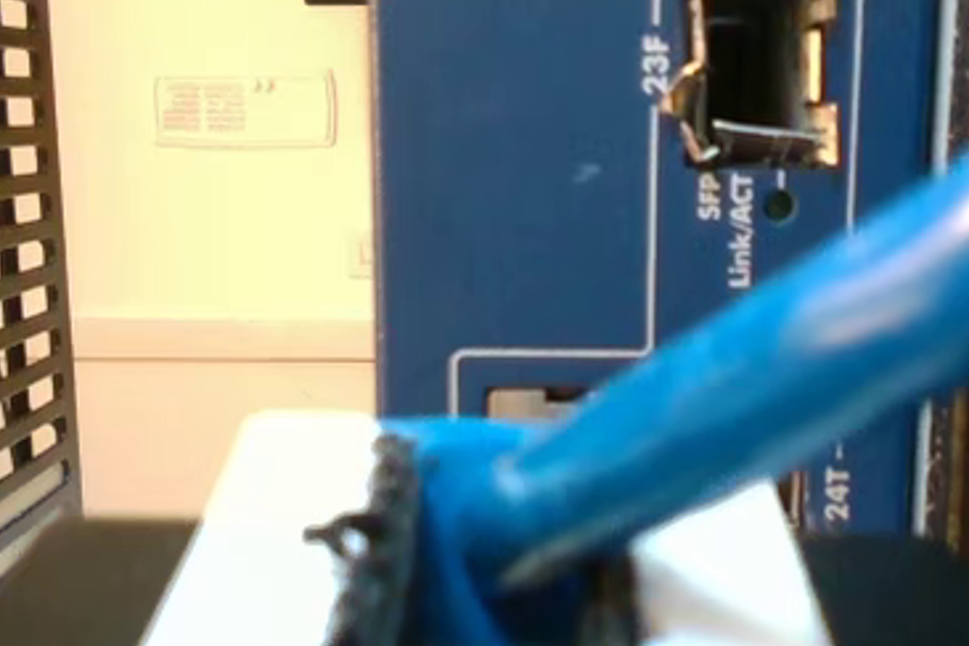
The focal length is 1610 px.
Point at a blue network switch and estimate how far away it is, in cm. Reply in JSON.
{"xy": [557, 239], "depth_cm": 13.2}
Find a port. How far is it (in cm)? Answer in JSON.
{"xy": [745, 99], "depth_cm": 12.9}
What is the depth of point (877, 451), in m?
0.14
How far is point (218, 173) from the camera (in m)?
2.71
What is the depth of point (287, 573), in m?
0.09
